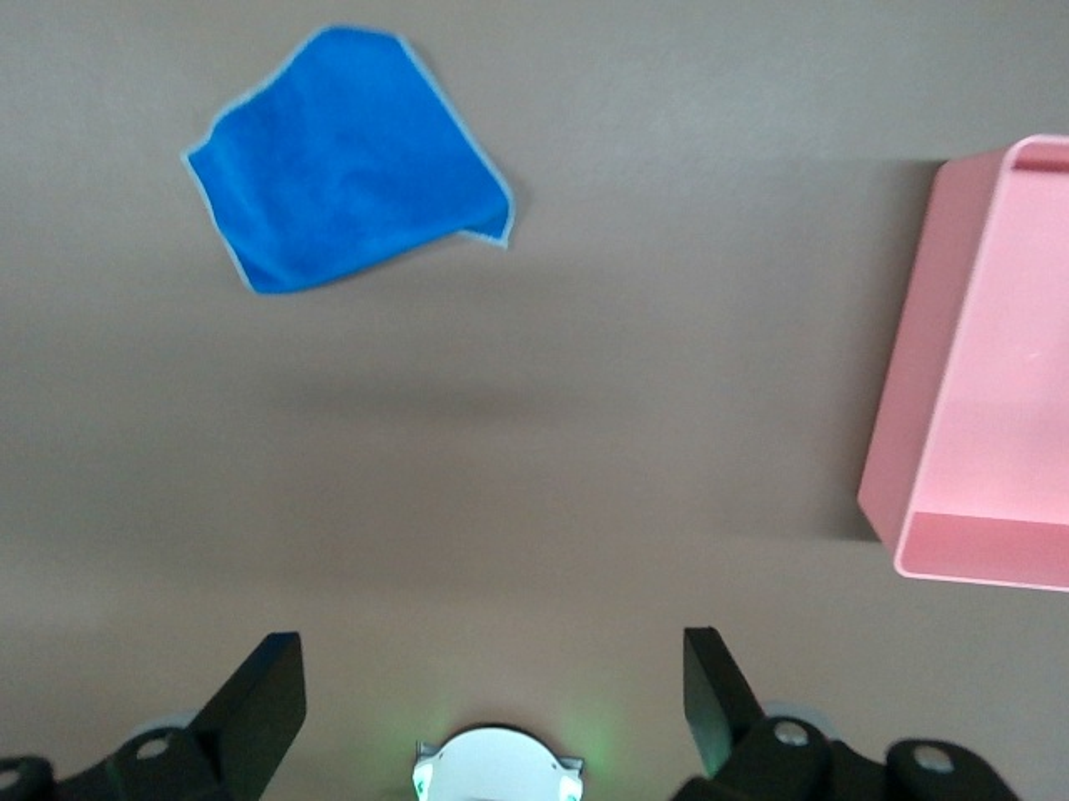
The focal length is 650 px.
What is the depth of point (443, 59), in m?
0.501
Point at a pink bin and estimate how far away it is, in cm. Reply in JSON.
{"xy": [962, 493], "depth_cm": 57.8}
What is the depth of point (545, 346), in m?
0.566
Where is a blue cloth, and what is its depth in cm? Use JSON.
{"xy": [343, 166], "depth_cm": 52.8}
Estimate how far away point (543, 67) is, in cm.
49.7
